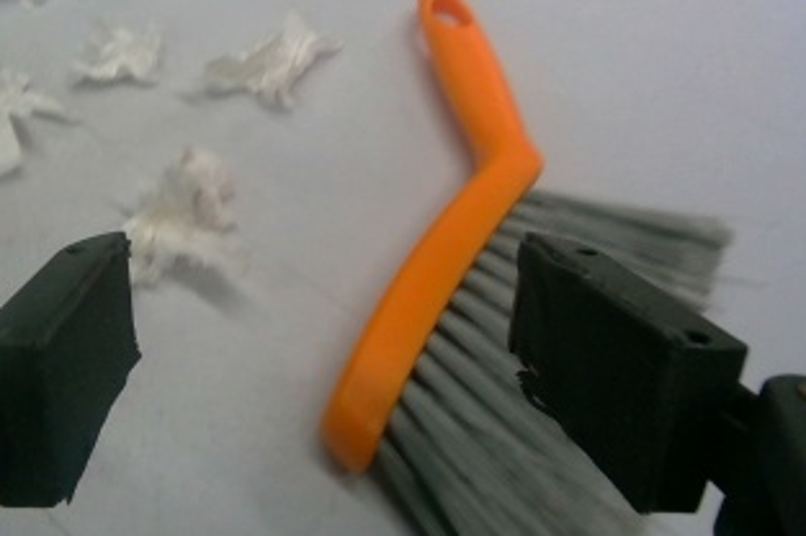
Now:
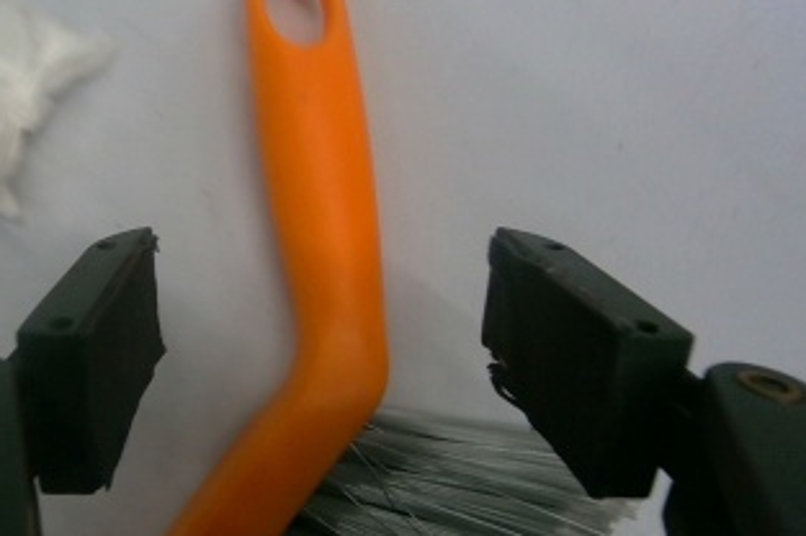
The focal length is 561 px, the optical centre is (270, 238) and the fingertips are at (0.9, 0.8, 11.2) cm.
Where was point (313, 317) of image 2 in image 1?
[477, 148]
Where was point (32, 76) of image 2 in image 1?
[303, 44]
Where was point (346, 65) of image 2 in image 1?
[478, 41]
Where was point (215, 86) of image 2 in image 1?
[401, 62]
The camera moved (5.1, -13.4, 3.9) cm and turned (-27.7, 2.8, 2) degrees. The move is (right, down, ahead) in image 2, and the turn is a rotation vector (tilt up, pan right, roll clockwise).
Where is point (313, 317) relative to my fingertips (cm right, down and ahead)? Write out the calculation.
Same point in image 1: (477, 148)
Lens distortion: small
With the camera's turn undone = (477, 148) rotated by (27.7, -2.8, -2) degrees = (481, -186)
Disparity in y = -186 − 317 = -503 px
Pixels from centre = -186 − 238 = -424 px
Depth = (focal length × move down − pixels from centre × move ahead) / disparity = (561 × (-13.4) − (-424) × 3.9) / (-503) = (-7517.4 − (-1653.6)) / (-503) = -5863.8 / (-503) = 11.7 cm
Right of the camera = (x − centre x) × depth / focal length = (313 − 270) × 11.7 / 561 = 0.9 cm
Down from the camera = (y − centre y) × depth / focal length = (317 − 238) × 11.7 / 561 = 1.6 cm
Offset = (right, down, depth) − fingertips = (0.9, 1.6, 11.7) − (0.9, 0.8, 11.2) = (0.0, 0.8, 0.5) cm
If I closed now, would that point be between the fingertips? yes
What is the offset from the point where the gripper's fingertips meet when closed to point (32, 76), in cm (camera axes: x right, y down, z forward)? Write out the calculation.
Same point in image 1: (303, 44)
Lens distortion: small
With the camera's turn undone = (303, 44) rotated by (27.7, -2.8, -2) degrees = (267, -359)
Disparity in y = -359 − 76 = -435 px
Pixels from centre = -359 − 238 = -597 px
Depth = (focal length × move down − pixels from centre × move ahead) / disparity = (561 × (-13.4) − (-597) × 3.9) / (-435) = (-7517.4 − (-2328.3)) / (-435) = -5189.1 / (-435) = 11.9 cm
Right of the camera = (x − centre x) × depth / focal length = (32 − 270) × 11.9 / 561 = -5.0 cm
Down from the camera = (y − centre y) × depth / focal length = (76 − 238) × 11.9 / 561 = -3.4 cm
Offset = (right, down, depth) − fingertips = (-5.0, -3.4, 11.9) − (0.9, 0.8, 11.2) = (-5.9, -4.2, 0.7) cm
If I closed now, would that point be between the fingertips? no
